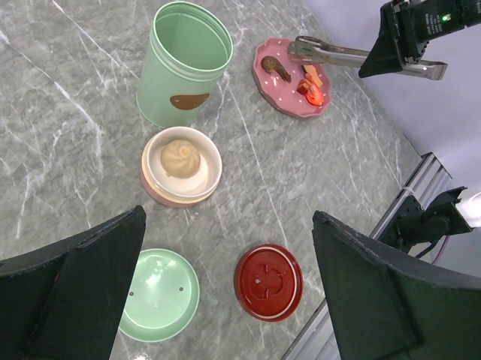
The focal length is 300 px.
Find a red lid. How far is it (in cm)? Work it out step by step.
Position in the image: (267, 277)
Edge pixels: (268, 244), (268, 321)
Size in the image = 321 - 244 = 77 px
Physical size: about 11.7 cm
Depth = focal length * physical size / size in the image = 300 * 11.7 / 77 = 45.6 cm
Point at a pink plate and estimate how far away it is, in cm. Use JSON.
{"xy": [279, 93], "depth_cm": 60.6}
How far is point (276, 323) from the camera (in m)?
0.459
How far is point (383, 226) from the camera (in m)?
0.623
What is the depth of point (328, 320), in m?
0.501
